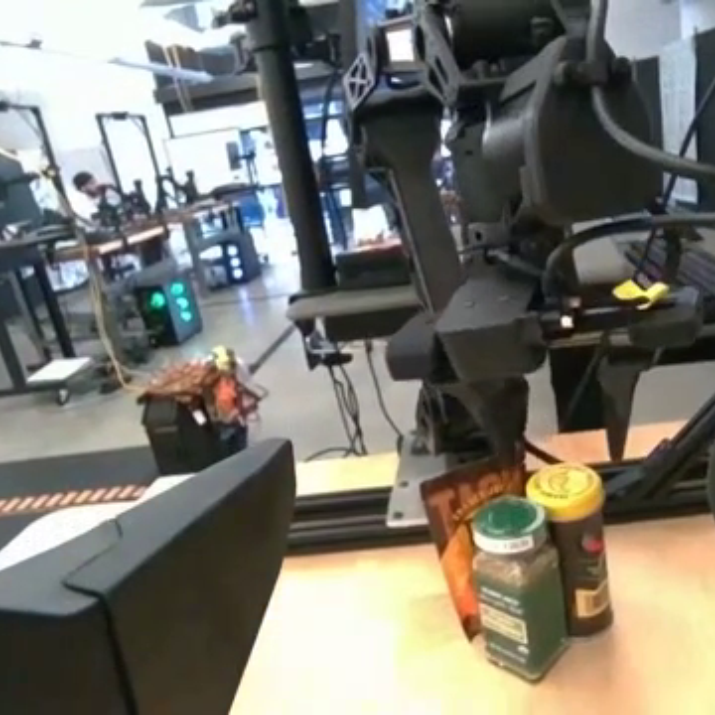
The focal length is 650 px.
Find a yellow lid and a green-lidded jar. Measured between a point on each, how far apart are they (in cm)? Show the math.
Yellow lid: at (567, 485), depth: about 41.1 cm
Green-lidded jar: at (517, 563), depth: about 37.9 cm
Gap in the image plane: about 5.3 cm
Depth gap = 41.1 - 37.9 = 3.2 cm
Total distance = sqrt(gap in the image plane^2 + depth gap^2) = sqrt(5.3^2 + 3.2^2) = 6.2 cm
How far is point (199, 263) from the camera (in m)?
5.152
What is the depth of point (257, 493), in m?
0.088
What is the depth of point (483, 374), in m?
0.327
